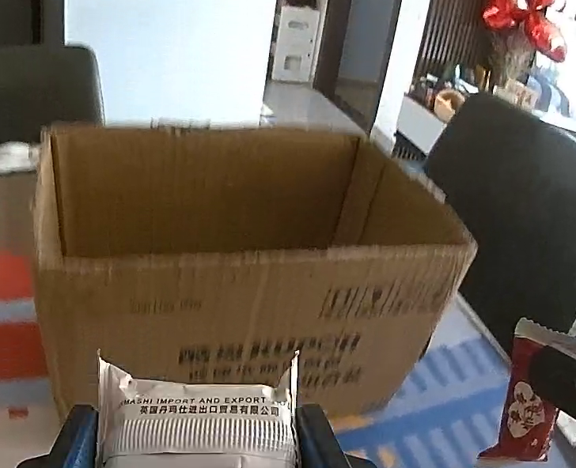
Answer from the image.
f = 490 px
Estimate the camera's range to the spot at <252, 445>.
about 0.102 m
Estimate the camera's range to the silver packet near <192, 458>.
about 0.097 m
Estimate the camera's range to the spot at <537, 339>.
about 0.158 m
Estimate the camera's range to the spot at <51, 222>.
about 0.249 m
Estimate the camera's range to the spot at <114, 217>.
about 0.332 m
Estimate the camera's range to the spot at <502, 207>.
about 0.758 m
